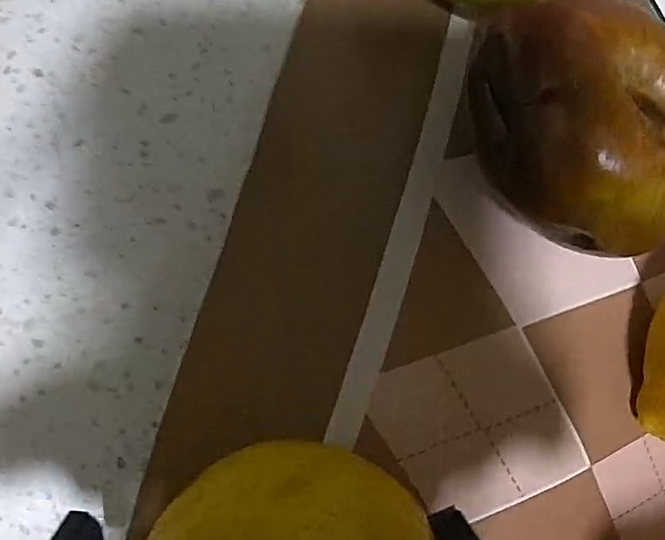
[request] Give me the range from the camera to the point at (151, 280).
[reply] about 12.2 cm
[request] Next, the distance between the point at (343, 344) and the point at (96, 73).
[reply] about 9.6 cm
[request] What depth would a depth sensor at the camera report for the point at (358, 287)?
[reply] about 13.2 cm
[request] Is it the case that the point at (256, 456) lies farther from the camera than the point at (349, 247)?
[reply] no
[request] What's the distance from my viewpoint to the point at (476, 483)?
[reply] about 13.4 cm
[request] Work out how far the point at (349, 247) is from the point at (151, 280).
[reply] about 4.9 cm
[request] distance from camera to the point at (96, 73)?
[reply] about 12.6 cm
